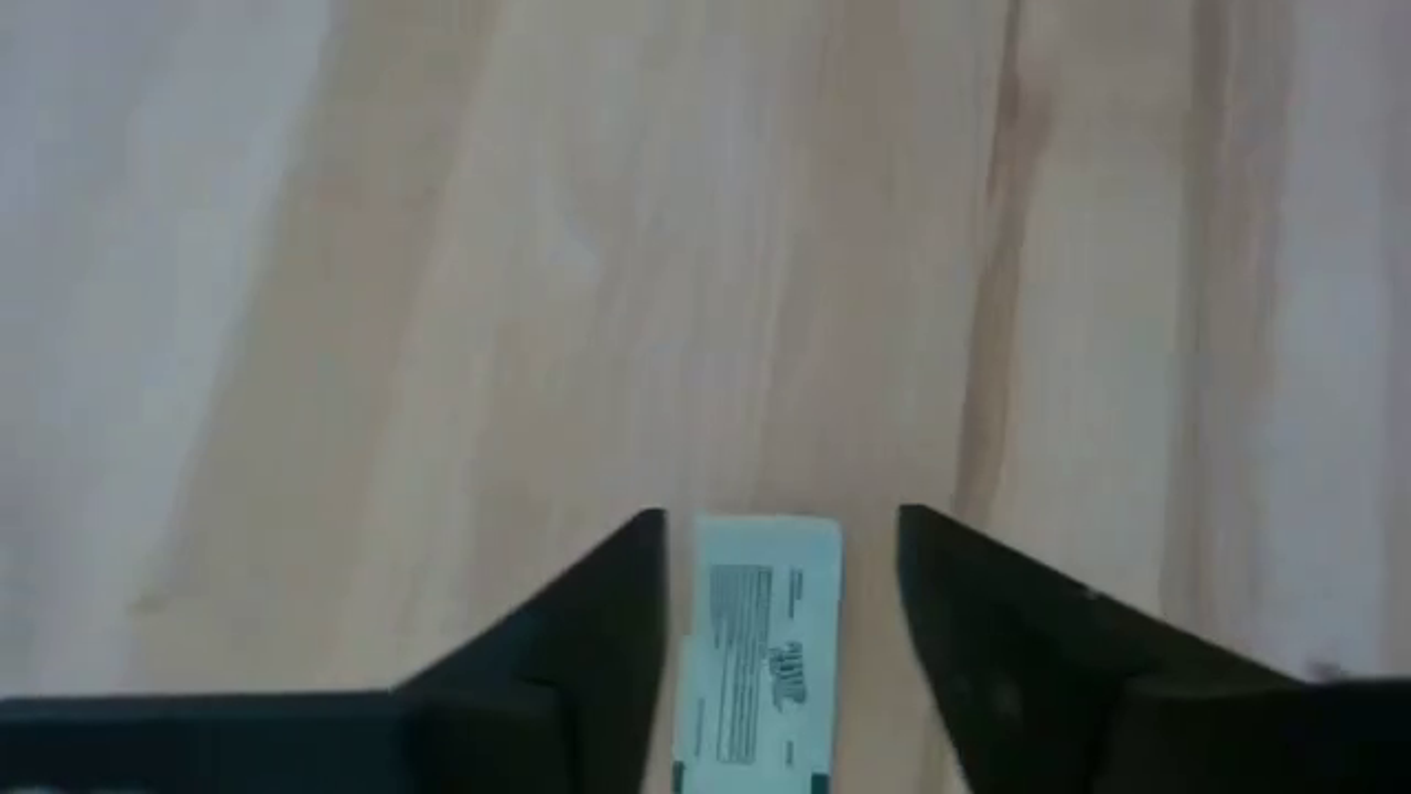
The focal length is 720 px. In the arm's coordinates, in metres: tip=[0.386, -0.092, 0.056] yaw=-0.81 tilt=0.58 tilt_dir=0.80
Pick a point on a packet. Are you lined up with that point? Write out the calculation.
Packet: at (768, 647)
Spot straight below the gripper: (761, 546)
Gap right in the picture ≈ 0.001 m
Gap up in the picture ≈ -0.023 m
Picture right, in the arm's axes = (cos(yaw), sin(yaw)) = (cos(-0.81), sin(-0.81)) = (0.689, -0.724)
Picture up, in the arm's axes = (-sin(yaw), cos(yaw)) = (0.724, 0.689)
Move = gap right × picture right + gap up × picture up = 0.001 × (0.689, -0.724) + (-0.023) × (0.724, 0.689) = (-0.016, -0.017) m
Goal = tip + move = (0.386, -0.092) + (-0.016, -0.017) = (0.370, -0.109) m
Distance to move = √((-0.016)² + (-0.017)²) = 0.023 m
Lined up (within 0.02 m)? 0.023 ≥ 0.02, so no
